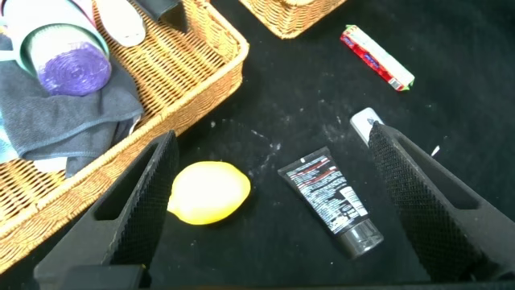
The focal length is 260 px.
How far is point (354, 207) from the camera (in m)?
0.287
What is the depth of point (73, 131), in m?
0.248
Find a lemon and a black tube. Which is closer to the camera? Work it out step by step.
Lemon: at (212, 185), depth ≈ 26.3 cm
Black tube: at (311, 174), depth ≈ 32.3 cm
Depths: 26.3 < 32.3
Closer to the camera: lemon
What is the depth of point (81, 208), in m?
0.280
